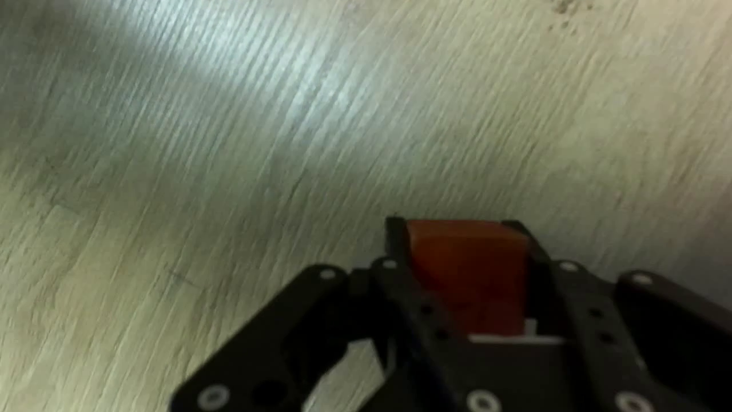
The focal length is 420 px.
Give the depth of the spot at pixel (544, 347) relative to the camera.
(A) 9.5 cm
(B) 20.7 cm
(A)
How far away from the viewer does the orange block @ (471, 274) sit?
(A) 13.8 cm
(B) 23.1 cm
(A)
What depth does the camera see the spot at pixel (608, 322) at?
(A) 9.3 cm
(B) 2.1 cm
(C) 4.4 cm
(A)
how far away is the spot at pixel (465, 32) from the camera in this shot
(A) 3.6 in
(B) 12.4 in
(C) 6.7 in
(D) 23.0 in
(C)
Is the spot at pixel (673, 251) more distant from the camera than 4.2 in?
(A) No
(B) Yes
(B)
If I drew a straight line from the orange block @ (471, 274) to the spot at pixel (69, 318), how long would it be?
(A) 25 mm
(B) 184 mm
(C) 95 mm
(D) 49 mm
(B)
